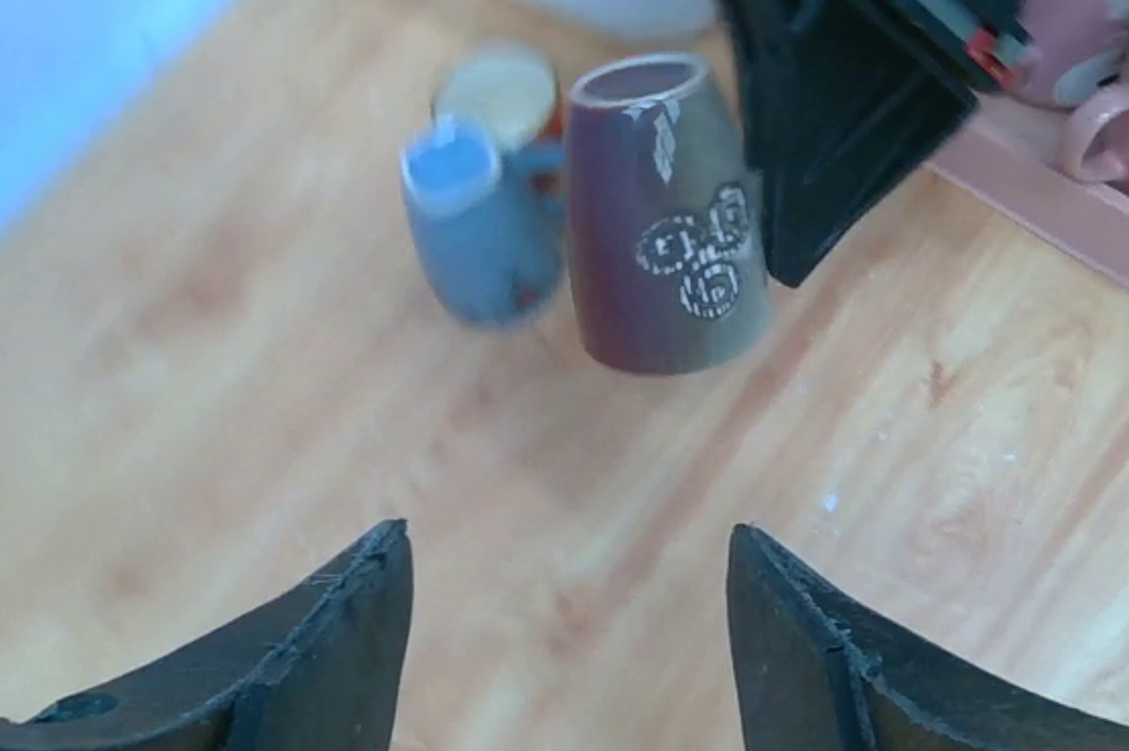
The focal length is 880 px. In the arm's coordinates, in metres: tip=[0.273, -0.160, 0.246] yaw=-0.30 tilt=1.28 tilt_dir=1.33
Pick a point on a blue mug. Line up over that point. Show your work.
Blue mug: at (480, 214)
Where the gripper would land: (681, 696)
Error right in the image: about -0.071 m
Error up in the image: about 0.194 m
Image right, in the arm's axes = (cos(yaw), sin(yaw)) = (cos(-0.30), sin(-0.30)) = (0.955, -0.296)
Image up, in the arm's axes = (-sin(yaw), cos(yaw)) = (0.296, 0.955)
Move = error right * image right + error up * image up = -0.071 * (0.955, -0.296) + 0.194 * (0.296, 0.955) = (-0.010, 0.206) m
Target = tip + move = (0.273, -0.160) + (-0.010, 0.206) = (0.263, 0.046) m
Distance to move = sqrt((-0.010)^2 + 0.206^2) = 0.206 m
Lined up to begin with (within 0.02 m)? 0.206 >= 0.02, so no
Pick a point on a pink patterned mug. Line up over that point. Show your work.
Pink patterned mug: at (1077, 11)
Where the gripper would land: (681, 696)
Error right in the image: about 0.181 m
Error up in the image: about 0.259 m
Image right, in the arm's axes = (cos(yaw), sin(yaw)) = (cos(-0.30), sin(-0.30)) = (0.955, -0.296)
Image up, in the arm's axes = (-sin(yaw), cos(yaw)) = (0.296, 0.955)
Move = error right * image right + error up * image up = 0.181 * (0.955, -0.296) + 0.259 * (0.296, 0.955) = (0.250, 0.194) m
Target = tip + move = (0.273, -0.160) + (0.250, 0.194) = (0.523, 0.034) m
Distance to move = sqrt(0.250^2 + 0.194^2) = 0.316 m
Lined up to begin with (within 0.02 m)? 0.316 >= 0.02, so no
